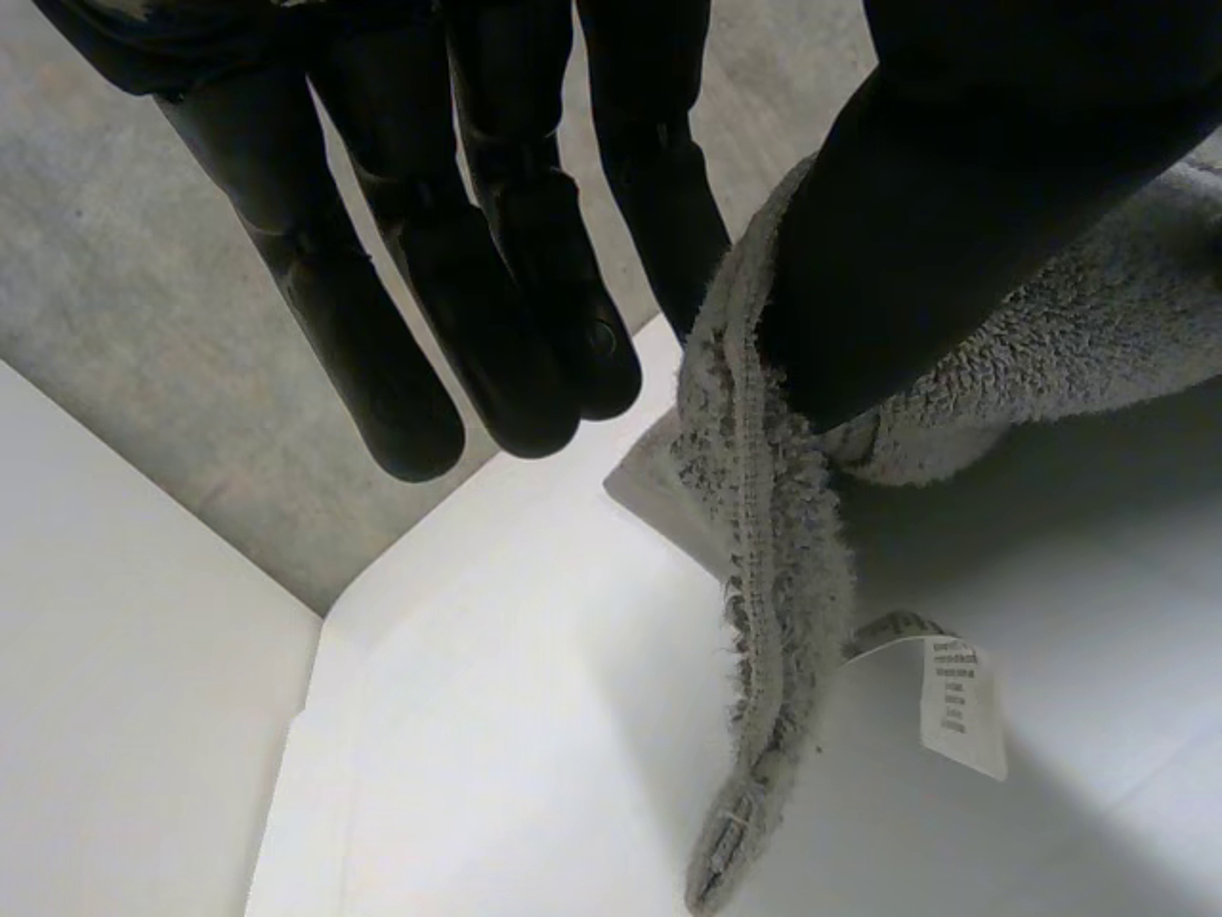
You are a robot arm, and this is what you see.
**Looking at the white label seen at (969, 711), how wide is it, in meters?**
0.021m.

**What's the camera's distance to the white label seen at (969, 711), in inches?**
7.9in.

